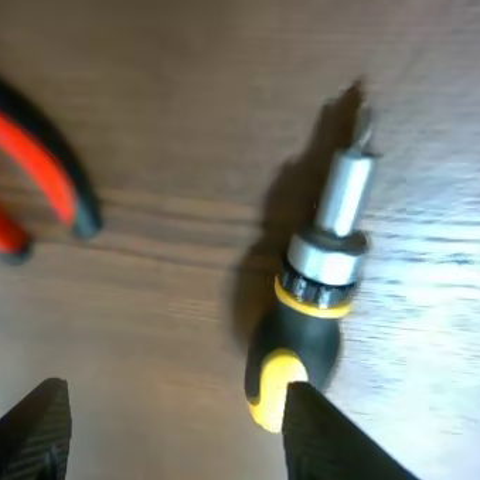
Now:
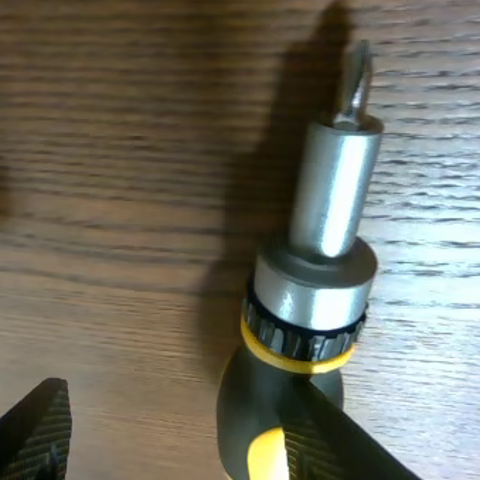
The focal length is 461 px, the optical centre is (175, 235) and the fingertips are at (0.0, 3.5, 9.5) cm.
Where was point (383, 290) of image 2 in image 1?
[384, 272]
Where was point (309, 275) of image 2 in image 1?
[326, 244]
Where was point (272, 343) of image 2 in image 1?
[296, 292]
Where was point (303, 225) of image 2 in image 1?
[324, 215]
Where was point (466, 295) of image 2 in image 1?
[441, 276]
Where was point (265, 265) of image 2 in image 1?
[297, 238]
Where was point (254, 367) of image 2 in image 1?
[285, 312]
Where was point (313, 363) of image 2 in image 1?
[323, 309]
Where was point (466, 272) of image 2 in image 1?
[441, 259]
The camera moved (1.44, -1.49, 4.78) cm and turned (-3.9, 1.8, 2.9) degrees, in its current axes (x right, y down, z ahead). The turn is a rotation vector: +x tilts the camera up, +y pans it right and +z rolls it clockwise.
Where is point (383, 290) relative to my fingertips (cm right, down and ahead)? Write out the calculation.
In image 1: (384, 272)
Lens distortion: small
Corrected for the turn = (384, 272) rotated by (3.9, -1.8, -2.9) degrees = (367, 230)
Disparity in y = 230 - 290 = -60 px
Pixels from centre = 230 - 235 = -5 px
Depth = (focal length × move down - pixels from centre × move ahead) / disparity = (461 × (-1.49) - (-5) × 4.78) / (-60) = (-686.89 - (-23.9)) / (-60) = -662.99 / (-60) = 11.0 cm
Right of the camera = (x - centre x) × depth / focal length = (383 - 175) × 11.0 / 461 = 5.0 cm
Down from the camera = (y - centre y) × depth / focal length = (290 - 235) × 11.0 / 461 = 1.3 cm
From the fingertips = (right, down, depth) - fingertips = (5.0, 1.3, 11.0) - (0.0, 3.5, 9.5) = (5.0, -2.2, 1.5) cm
Between the fingers? no
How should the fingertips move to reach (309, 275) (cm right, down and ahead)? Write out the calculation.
In image 1: (326, 244)
Lens distortion: small
Corrected for the turn = (326, 244) rotated by (3.9, -1.8, -2.9) degrees = (310, 205)
Disparity in y = 205 - 275 = -70 px
Pixels from centre = 205 - 235 = -30 px
Depth = (focal length × move down - pixels from centre × move ahead) / disparity = (461 × (-1.49) - (-30) × 4.78) / (-70) = (-686.89 - (-143.4)) / (-70) = -543.49 / (-70) = 7.8 cm
Right of the camera = (x - centre x) × depth / focal length = (309 - 175) × 7.8 / 461 = 2.3 cm
Down from the camera = (y - centre y) × depth / focal length = (275 - 235) × 7.8 / 461 = 0.7 cm
From the fingertips = (right, down, depth) - fingertips = (2.3, 0.7, 7.8) - (0.0, 3.5, 9.5) = (2.3, -2.8, -1.7) cm
Between the fingers? no
